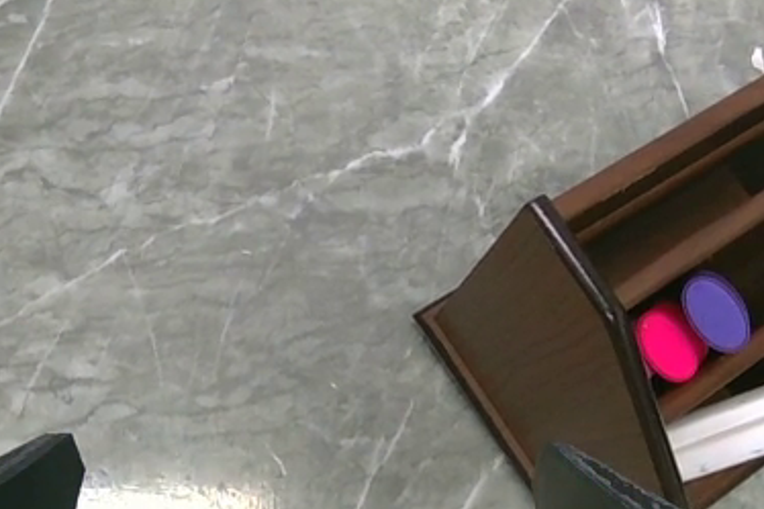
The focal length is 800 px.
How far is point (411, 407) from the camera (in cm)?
37.1
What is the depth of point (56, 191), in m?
0.375
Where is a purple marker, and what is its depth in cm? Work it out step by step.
Location: (713, 305)
Endpoints: (692, 276), (740, 347)
Span in the image = sqrt((740 - 692)^2 + (347 - 276)^2) = 86 px
Real span ≈ 2.6 cm
Depth = focal length * real span / span in the image = 800 * 2.6 / 86 = 24.2 cm
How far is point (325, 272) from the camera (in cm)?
38.1
